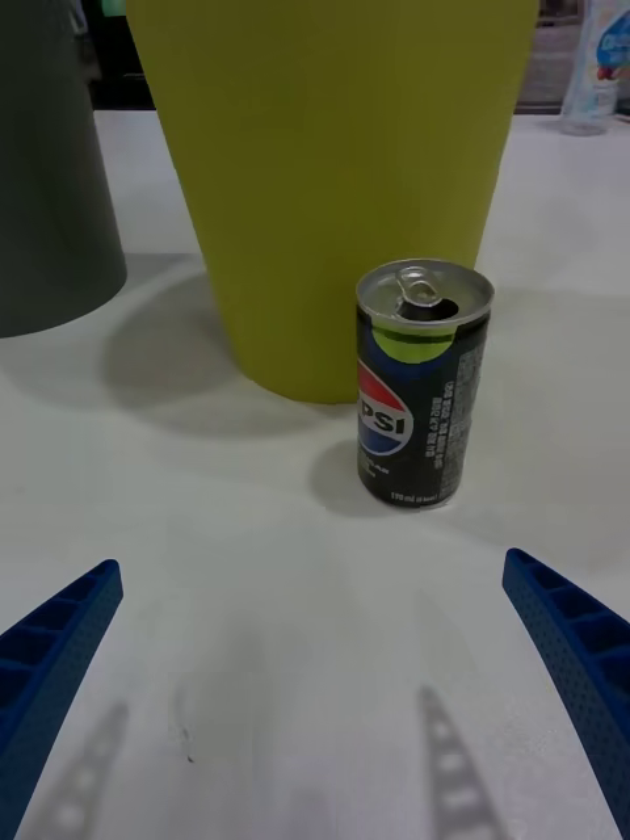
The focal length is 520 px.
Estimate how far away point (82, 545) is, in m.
0.24
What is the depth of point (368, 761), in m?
0.17
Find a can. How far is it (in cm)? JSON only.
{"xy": [421, 386], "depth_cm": 19.5}
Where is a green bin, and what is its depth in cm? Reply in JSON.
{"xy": [327, 169], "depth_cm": 21.1}
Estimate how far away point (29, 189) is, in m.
0.34
